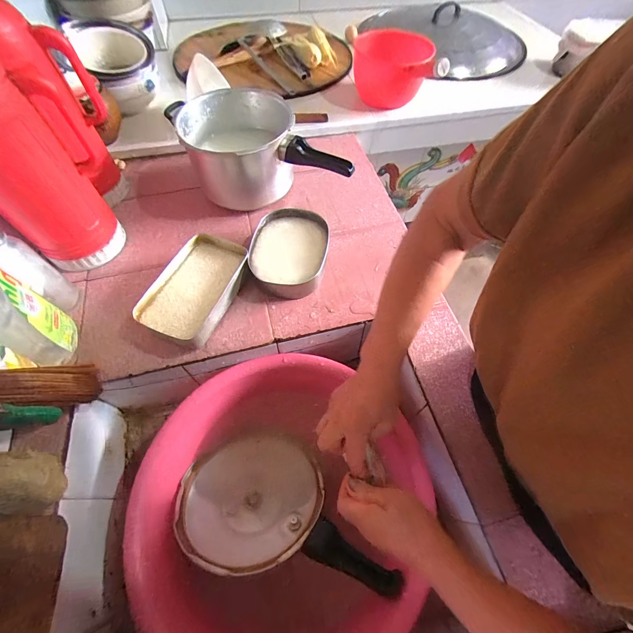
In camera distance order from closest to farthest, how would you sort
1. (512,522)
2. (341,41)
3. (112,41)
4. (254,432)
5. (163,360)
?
(512,522)
(163,360)
(254,432)
(112,41)
(341,41)

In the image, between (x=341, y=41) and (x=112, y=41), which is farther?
(x=341, y=41)

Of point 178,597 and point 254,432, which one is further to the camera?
point 254,432

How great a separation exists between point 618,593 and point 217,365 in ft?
1.629

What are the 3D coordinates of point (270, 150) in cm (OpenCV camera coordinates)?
(-8.1, -28.8, 53.8)

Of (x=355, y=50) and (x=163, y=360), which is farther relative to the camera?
(x=355, y=50)

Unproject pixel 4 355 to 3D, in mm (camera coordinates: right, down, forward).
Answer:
(-371, 46, 372)

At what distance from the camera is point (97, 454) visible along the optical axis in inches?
19.02

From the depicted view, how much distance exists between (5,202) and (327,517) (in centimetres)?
64.4

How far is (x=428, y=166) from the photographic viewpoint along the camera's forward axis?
989 mm

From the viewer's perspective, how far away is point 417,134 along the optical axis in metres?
0.838

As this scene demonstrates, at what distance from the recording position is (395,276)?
398mm

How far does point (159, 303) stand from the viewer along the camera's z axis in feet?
1.646

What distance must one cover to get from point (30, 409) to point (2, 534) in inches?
4.67

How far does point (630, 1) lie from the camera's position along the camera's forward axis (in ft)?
4.310

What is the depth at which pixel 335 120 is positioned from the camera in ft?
2.545

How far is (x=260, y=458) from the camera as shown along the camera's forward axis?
555 mm

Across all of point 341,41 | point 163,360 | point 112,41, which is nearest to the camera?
point 163,360

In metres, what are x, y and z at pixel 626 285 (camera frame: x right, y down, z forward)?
(0.190, -0.019, 0.191)

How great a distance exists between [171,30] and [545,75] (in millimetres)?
1241

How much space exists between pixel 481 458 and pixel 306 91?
36.91 inches

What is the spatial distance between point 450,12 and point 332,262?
1021 millimetres

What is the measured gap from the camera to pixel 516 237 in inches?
10.26
